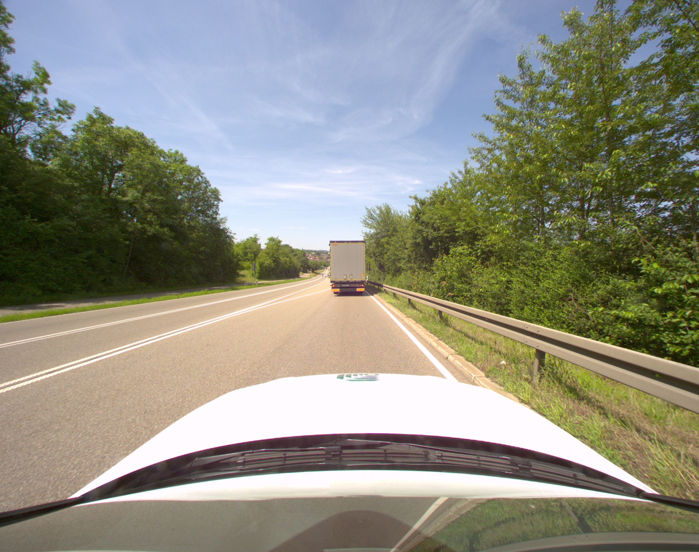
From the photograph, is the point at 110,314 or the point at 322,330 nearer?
the point at 322,330

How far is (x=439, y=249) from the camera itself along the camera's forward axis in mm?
14899

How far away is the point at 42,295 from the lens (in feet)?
54.1

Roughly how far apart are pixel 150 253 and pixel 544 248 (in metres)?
32.3

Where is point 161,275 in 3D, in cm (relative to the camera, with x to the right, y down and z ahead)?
(-2076, 16, 2814)

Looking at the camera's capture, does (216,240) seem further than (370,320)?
Yes

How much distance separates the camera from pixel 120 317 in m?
9.96

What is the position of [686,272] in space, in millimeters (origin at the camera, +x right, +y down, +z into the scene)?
(5138, -25, 4040)

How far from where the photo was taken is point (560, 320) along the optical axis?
589cm

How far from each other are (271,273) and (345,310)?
6698cm

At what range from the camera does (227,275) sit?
1849 inches

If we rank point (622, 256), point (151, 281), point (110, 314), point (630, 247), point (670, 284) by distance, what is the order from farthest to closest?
point (151, 281), point (110, 314), point (622, 256), point (630, 247), point (670, 284)

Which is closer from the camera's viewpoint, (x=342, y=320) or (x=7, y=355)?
(x=7, y=355)

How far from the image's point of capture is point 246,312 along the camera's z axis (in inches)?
429

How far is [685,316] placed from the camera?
146 inches

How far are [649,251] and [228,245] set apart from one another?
4512cm

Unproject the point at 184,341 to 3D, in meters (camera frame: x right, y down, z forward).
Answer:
(-3.99, 1.55, 6.15)

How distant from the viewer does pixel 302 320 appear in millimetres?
8685

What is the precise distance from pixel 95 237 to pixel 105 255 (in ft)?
5.51

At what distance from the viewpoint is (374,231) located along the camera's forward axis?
32621 mm

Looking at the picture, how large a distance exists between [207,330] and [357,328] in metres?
4.21

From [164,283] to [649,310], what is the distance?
3521cm

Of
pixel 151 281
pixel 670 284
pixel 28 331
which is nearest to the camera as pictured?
pixel 670 284
